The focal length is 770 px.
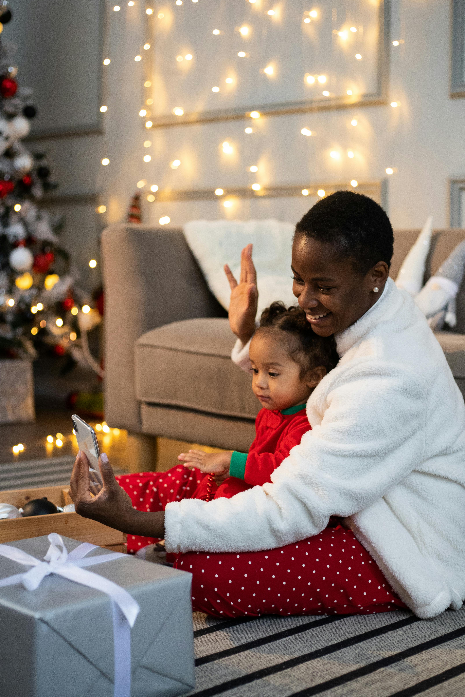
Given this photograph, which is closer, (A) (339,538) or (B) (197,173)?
(A) (339,538)

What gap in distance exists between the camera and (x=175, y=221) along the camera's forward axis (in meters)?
3.47

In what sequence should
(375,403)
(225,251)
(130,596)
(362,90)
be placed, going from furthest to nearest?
1. (362,90)
2. (225,251)
3. (375,403)
4. (130,596)

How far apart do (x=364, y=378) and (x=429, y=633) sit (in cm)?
39

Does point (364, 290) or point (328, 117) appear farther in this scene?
point (328, 117)

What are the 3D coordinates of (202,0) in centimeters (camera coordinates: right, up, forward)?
(-13, 148, 330)

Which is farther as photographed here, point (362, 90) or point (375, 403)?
point (362, 90)

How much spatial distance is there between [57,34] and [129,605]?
3.60 meters

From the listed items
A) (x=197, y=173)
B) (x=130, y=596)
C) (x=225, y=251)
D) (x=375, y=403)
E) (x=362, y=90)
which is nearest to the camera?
(x=130, y=596)

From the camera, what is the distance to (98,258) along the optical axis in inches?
149

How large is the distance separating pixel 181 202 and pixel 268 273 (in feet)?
4.15

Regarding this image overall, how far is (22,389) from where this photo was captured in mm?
3316

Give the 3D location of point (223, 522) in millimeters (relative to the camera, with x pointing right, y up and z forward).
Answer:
(-13, -256, 1129)

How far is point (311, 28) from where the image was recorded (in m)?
2.98

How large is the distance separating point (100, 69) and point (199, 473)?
274 centimetres

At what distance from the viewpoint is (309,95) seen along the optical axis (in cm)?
300

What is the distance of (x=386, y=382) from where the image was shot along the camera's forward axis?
1.14 metres

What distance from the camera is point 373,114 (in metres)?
2.85

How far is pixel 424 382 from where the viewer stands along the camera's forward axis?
117 cm

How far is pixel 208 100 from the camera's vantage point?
3319 millimetres

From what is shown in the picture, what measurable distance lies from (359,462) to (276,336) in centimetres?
31

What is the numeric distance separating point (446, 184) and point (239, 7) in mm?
1200

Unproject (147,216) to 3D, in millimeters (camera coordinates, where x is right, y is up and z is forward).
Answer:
(-393, 609, 3568)
